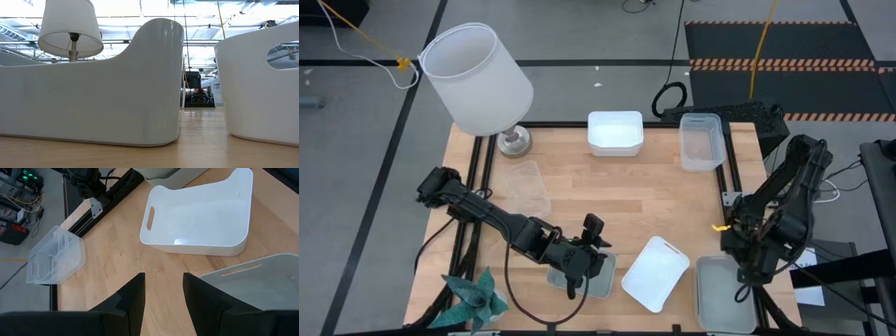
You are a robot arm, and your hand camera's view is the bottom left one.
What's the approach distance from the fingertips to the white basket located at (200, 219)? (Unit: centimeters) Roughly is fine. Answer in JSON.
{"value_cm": 24}
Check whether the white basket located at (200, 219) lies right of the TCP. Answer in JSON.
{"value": true}
